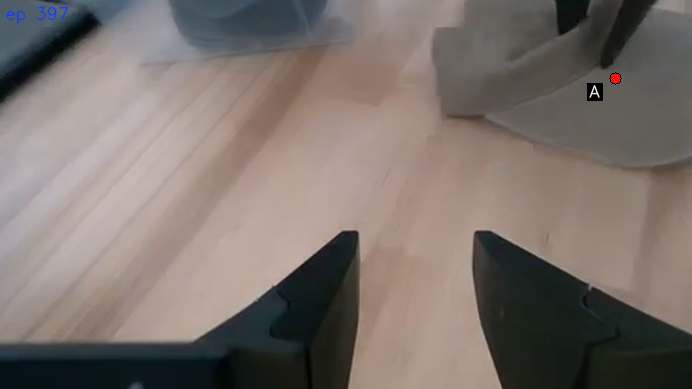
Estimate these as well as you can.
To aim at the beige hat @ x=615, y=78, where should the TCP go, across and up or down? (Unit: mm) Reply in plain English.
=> Correction is 148 mm right and 12 mm up.
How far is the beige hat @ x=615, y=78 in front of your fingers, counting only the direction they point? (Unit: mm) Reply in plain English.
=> About 215 mm, forward only.
